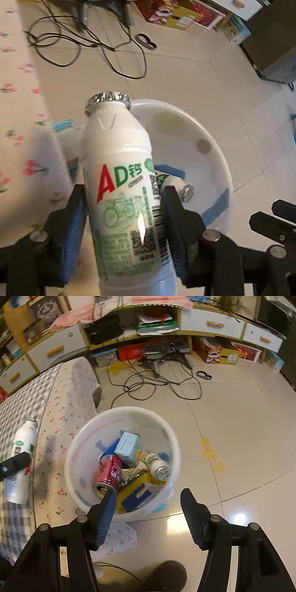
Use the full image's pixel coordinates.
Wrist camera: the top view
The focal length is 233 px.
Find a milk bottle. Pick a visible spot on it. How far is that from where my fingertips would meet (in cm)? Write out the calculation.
Where the fingertips would meet: at (123, 195), depth ~ 13.1 cm
Milk bottle: at (126, 199), depth ~ 9.4 cm
Ahead = object depth - fingertip depth = 9.4 - 13.1 = -3.7 cm
Right of the fingertips ~ 0.1 cm
Down from the fingertips ~ -0.8 cm
Total distance = sqrt(ahead**2 + right**2 + down**2) = sqrt((-3.7)**2 + 0.1**2 + (-0.8)**2) = 3.8 cm
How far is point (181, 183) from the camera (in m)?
0.329
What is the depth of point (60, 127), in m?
0.408
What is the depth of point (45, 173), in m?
0.167
